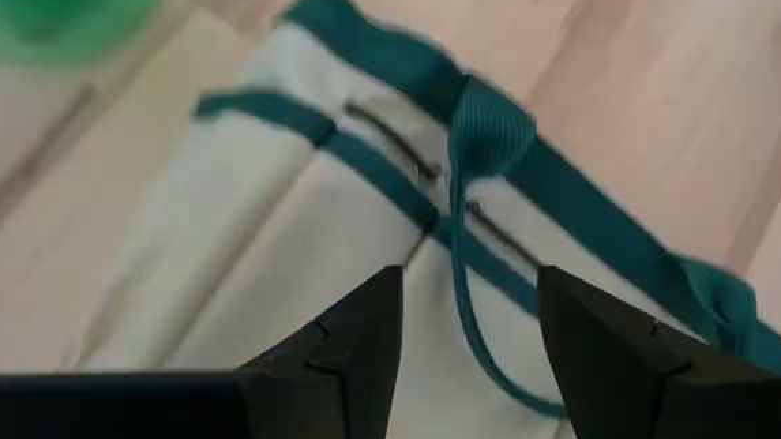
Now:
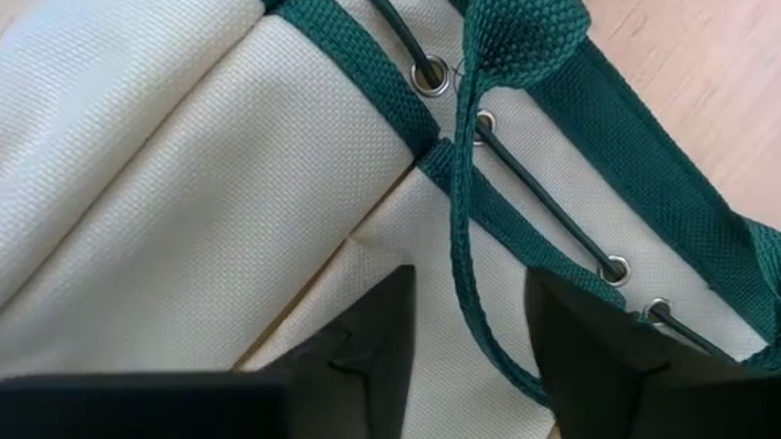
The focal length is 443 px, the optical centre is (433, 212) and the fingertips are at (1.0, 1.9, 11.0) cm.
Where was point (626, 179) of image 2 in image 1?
[584, 232]
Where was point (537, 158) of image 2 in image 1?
[516, 223]
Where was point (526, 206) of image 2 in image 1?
[510, 256]
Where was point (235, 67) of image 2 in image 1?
[298, 185]
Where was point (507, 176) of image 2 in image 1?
[494, 237]
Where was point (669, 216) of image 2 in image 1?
[620, 257]
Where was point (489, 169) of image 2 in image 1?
[480, 233]
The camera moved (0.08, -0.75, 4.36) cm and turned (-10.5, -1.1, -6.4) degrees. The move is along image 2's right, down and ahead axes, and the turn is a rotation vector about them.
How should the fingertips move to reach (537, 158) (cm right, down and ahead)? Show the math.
In image 1: (516, 223)
Lens distortion: small
Corrected for the turn = (516, 223) rotated by (10.5, 1.1, 6.4) degrees = (529, 151)
Disparity in x = 529 − 537 = -8 px, too small to triangulate
Depth ≈ 13.5 cm
Right of the camera = (x − centre x) × depth ÷ focal length = (537 − 433) × 13.5 ÷ 443 = 3.2 cm
Down from the camera = (y − centre y) × depth ÷ focal length = (158 − 212) × 13.5 ÷ 443 = -1.6 cm
Offset = (right, down, depth) − fingertips = (3.2, -1.6, 13.5) − (1.0, 1.9, 11.0) = (2.2, -3.5, 2.5) cm
Between the fingers? no
